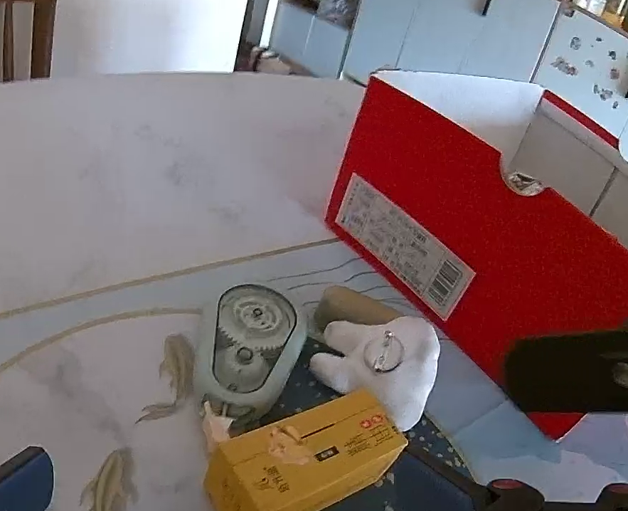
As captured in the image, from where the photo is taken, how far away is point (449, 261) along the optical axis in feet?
0.962

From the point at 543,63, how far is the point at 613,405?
6.779ft

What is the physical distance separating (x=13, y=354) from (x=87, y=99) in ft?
0.942

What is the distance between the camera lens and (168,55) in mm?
1211

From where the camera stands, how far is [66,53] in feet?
3.407

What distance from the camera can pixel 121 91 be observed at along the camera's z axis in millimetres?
448

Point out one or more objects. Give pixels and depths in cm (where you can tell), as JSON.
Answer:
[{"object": "metal ring", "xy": [380, 363]}, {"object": "yellow box", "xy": [302, 466], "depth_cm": 17.4}, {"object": "open red shoebox", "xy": [480, 235], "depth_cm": 27.5}]

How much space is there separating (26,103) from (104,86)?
0.266 ft

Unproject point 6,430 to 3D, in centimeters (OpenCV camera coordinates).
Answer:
(-12.1, 6.7, 17.7)

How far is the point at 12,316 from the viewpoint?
8.76 inches

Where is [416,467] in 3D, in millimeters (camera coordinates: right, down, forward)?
(26, 50, 120)

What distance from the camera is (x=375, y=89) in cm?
29.8

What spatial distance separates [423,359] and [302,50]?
2.854 metres

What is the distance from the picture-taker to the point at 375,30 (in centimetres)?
241.8

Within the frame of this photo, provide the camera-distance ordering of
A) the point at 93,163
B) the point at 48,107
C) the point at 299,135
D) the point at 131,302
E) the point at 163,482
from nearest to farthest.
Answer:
the point at 163,482
the point at 131,302
the point at 93,163
the point at 48,107
the point at 299,135

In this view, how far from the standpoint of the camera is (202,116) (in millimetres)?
446

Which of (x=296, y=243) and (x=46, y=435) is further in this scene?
(x=296, y=243)

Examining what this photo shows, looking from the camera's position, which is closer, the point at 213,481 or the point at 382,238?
the point at 213,481
